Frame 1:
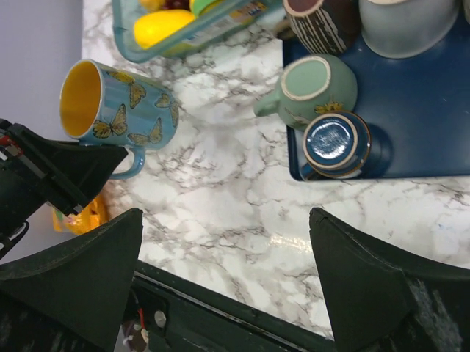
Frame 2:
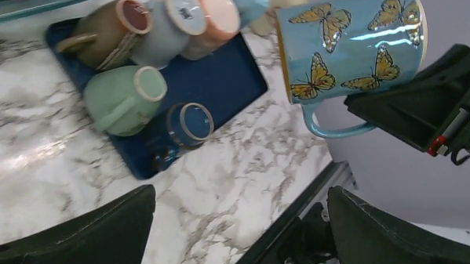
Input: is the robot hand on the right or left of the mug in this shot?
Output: left
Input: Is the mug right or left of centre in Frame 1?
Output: left
